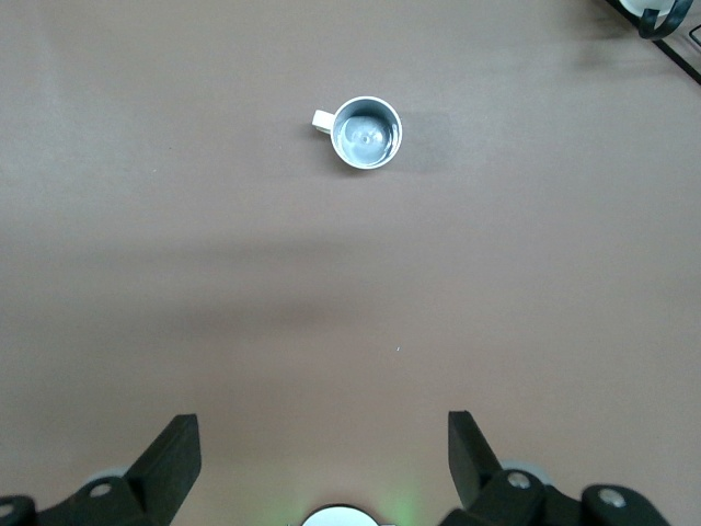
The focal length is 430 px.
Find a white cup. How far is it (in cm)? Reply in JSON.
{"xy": [364, 128], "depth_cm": 56.5}
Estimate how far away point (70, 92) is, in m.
0.580
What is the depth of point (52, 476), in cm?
71.0
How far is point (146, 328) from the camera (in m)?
0.650
